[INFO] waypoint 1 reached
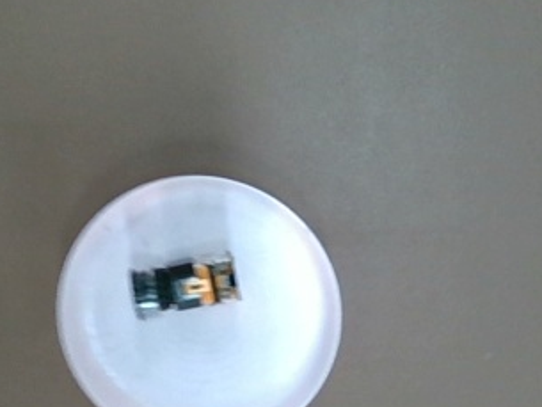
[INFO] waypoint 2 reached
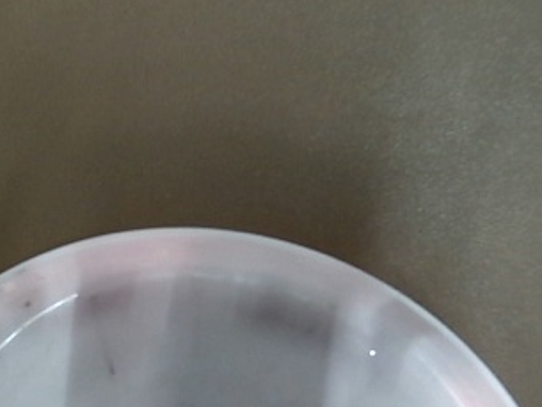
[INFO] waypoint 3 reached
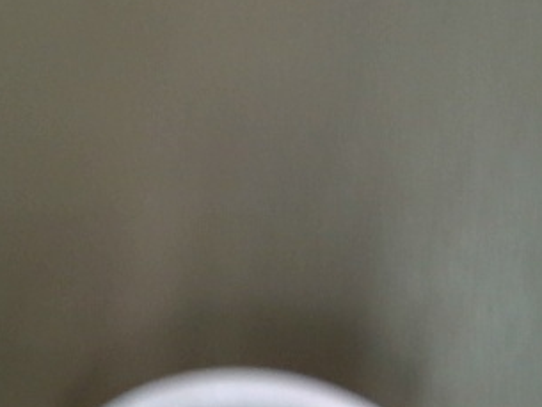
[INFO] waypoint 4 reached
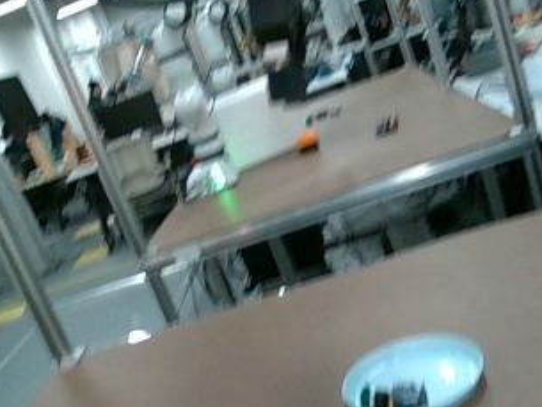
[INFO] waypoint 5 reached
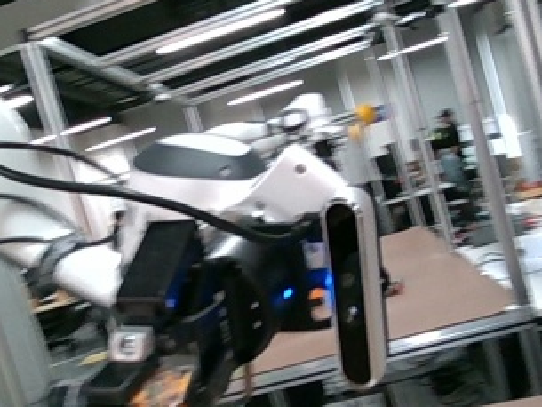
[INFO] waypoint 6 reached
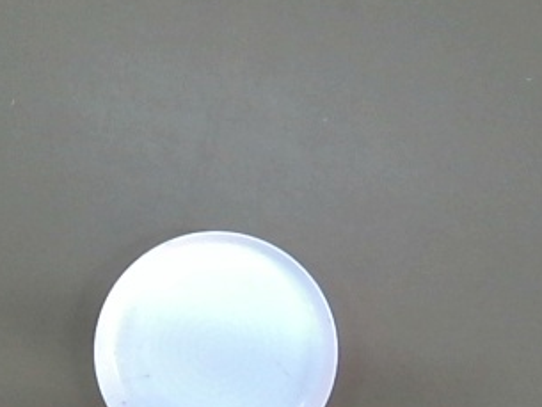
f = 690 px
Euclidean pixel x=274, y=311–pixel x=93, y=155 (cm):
18.4
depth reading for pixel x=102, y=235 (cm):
52.6
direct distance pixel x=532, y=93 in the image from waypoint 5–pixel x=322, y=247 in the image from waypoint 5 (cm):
100.9
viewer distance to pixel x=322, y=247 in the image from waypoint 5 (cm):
37.1
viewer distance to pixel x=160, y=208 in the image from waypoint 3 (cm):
26.1
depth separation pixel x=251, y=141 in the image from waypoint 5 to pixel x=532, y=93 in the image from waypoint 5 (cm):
80.8
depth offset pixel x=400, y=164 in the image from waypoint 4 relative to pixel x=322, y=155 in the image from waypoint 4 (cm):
-55.1
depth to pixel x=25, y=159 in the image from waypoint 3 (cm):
27.1
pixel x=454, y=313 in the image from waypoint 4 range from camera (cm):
107.2
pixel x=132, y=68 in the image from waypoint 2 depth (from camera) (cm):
17.6
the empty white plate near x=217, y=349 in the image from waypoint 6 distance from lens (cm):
52.5
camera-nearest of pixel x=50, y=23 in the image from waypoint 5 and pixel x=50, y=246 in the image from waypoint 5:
pixel x=50, y=246 in the image from waypoint 5
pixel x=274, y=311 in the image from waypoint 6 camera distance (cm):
52.7
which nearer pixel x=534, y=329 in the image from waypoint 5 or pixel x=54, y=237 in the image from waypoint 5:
pixel x=54, y=237 in the image from waypoint 5
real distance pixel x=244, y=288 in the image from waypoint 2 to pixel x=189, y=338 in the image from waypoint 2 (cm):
2.0
